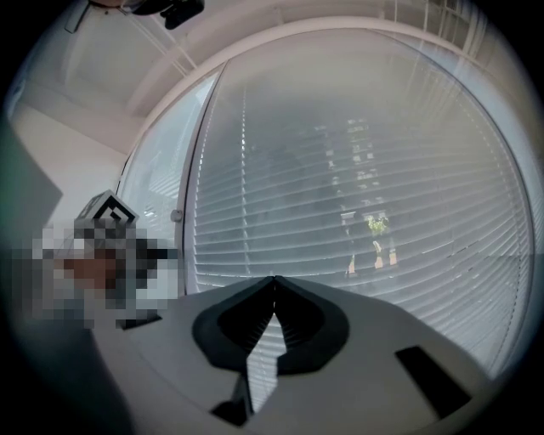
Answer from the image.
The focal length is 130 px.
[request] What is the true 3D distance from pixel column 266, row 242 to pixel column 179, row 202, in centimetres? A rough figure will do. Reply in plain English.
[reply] In the real scene, pixel column 266, row 242 and pixel column 179, row 202 are separated by 25 centimetres, point to point.
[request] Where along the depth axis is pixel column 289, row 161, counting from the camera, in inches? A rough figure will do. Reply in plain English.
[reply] From the lens, pixel column 289, row 161 is about 9 inches away.
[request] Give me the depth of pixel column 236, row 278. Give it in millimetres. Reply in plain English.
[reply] From where the picture was taken, pixel column 236, row 278 is about 222 millimetres away.
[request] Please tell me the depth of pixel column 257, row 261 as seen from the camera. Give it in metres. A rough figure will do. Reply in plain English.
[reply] Pixel column 257, row 261 lies at roughly 0.21 metres from the camera.
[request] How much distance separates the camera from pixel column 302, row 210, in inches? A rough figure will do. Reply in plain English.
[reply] The distance between the lens and pixel column 302, row 210 is 8 inches.
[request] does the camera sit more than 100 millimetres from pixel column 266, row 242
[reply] yes
